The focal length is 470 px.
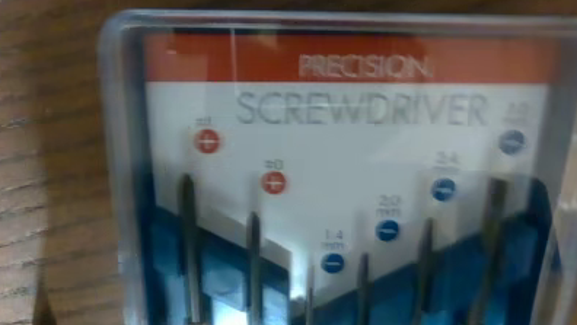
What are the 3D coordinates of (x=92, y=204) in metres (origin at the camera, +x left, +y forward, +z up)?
(0.036, 0.086, -0.008)

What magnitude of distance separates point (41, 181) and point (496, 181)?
8.0cm

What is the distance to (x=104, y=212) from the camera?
86 millimetres

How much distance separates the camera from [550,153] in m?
0.08

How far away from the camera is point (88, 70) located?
0.08 meters

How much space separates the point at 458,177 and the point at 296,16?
3.8 centimetres

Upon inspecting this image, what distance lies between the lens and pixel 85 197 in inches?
3.36

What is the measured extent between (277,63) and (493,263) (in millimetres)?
50

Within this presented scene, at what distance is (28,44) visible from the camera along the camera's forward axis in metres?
0.08

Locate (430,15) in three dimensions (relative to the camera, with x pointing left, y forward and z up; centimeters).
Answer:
(-2.3, 7.8, 2.3)

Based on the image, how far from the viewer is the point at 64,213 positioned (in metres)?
0.09

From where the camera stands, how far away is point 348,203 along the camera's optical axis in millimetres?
81

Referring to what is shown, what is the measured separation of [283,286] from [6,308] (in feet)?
0.19

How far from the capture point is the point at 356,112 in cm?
7.8
